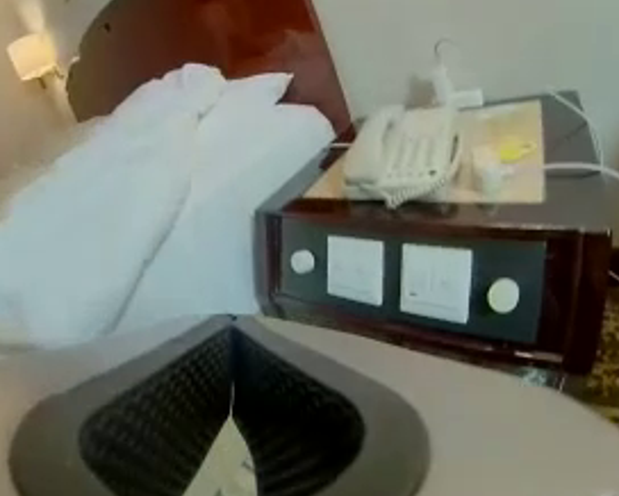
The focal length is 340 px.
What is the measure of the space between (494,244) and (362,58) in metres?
0.591

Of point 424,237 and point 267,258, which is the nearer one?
point 424,237

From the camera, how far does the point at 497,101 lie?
65.7 centimetres

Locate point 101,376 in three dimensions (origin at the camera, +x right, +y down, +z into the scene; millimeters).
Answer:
(-43, 31, 68)

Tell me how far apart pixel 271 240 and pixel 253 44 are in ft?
2.046

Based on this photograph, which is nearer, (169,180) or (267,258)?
(169,180)

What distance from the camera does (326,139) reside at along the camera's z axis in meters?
0.849

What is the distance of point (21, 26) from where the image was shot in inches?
66.86

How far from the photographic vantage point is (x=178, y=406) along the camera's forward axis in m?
0.087

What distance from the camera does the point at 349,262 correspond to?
519 mm

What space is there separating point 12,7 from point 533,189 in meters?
3.365

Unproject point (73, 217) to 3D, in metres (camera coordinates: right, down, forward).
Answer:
(-0.354, -0.029, 0.449)

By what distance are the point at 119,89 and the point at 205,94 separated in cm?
103.3

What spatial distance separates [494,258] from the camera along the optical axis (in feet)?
1.327

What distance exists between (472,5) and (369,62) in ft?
0.899

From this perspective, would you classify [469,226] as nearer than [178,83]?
Yes

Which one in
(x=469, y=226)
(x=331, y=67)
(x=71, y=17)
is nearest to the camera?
(x=469, y=226)

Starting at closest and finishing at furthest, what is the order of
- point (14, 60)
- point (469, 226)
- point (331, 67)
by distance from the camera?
point (469, 226)
point (331, 67)
point (14, 60)

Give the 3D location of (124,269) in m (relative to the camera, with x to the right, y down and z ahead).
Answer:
(-0.250, 0.041, 0.439)

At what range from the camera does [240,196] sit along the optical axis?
0.628 meters

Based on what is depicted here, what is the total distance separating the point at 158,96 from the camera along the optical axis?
0.689 m

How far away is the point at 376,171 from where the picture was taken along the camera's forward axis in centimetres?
49.4

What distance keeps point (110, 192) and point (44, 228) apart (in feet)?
0.394
